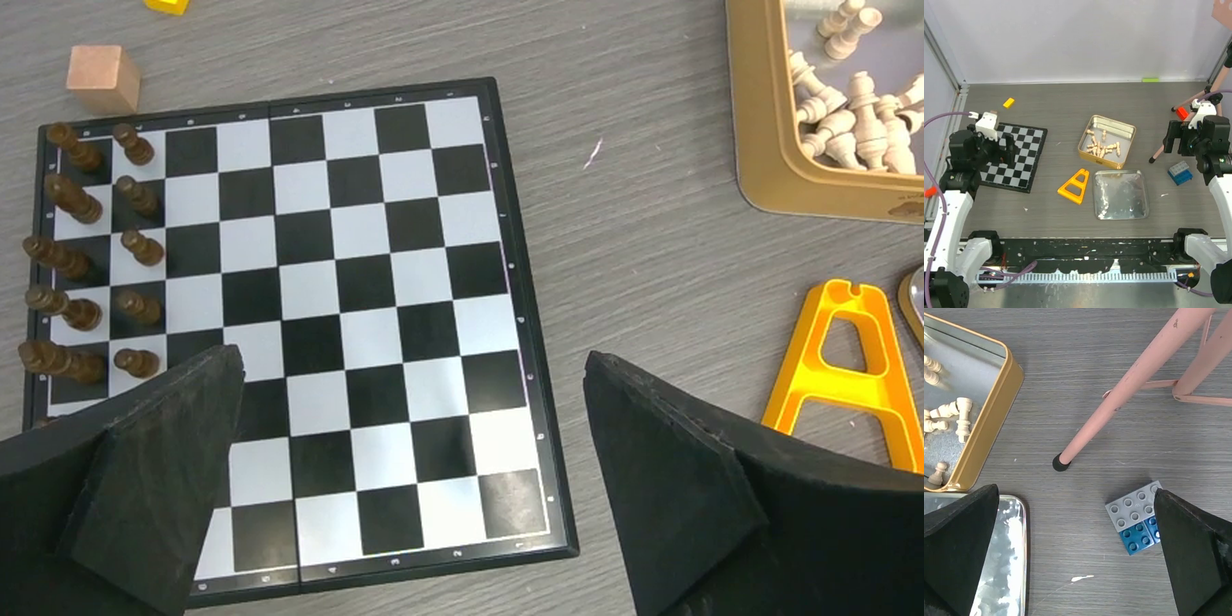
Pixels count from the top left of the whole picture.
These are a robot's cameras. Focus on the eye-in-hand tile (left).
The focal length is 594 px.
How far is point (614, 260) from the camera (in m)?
0.36
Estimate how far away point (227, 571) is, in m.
0.29
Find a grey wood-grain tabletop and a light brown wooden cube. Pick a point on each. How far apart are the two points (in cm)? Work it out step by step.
Grey wood-grain tabletop: pixel (649, 205), depth ≈ 36.6 cm
Light brown wooden cube: pixel (103, 77), depth ≈ 35.4 cm
Difference in the image plane ≈ 34.2 cm
Depth difference = 36.6 - 35.4 = 1.2 cm
Total distance = sqrt(difference in the image plane^2 + depth difference^2) = sqrt(34.2^2 + 1.2^2) = 34.2 cm
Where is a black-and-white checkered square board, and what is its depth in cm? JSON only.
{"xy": [362, 315], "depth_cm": 33.0}
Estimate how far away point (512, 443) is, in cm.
31.2
